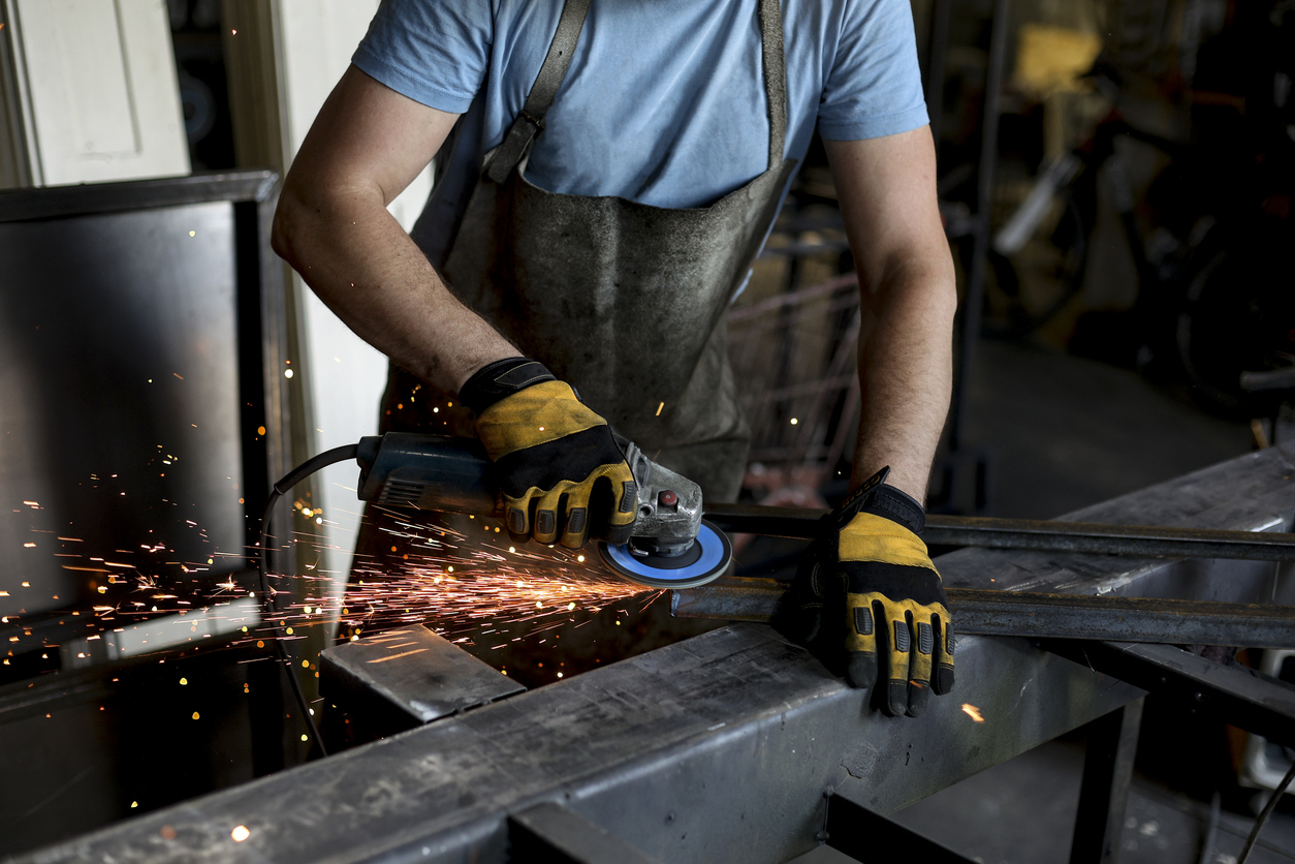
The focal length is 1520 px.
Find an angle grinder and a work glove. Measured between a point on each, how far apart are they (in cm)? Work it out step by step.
Angle grinder: at (477, 492), depth ≈ 142.3 cm
Work glove: at (876, 599), depth ≈ 132.2 cm
Gap across the image ≈ 36.9 cm
Depth gap = 142.3 - 132.2 = 10.1 cm
Straight-line distance = sqrt(gap across the image^2 + depth gap^2) = sqrt(36.9^2 + 10.1^2) = 38.3 cm
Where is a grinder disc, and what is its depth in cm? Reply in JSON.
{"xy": [673, 567], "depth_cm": 143.7}
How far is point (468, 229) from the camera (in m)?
1.721
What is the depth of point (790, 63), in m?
1.676
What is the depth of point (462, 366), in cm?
147.0
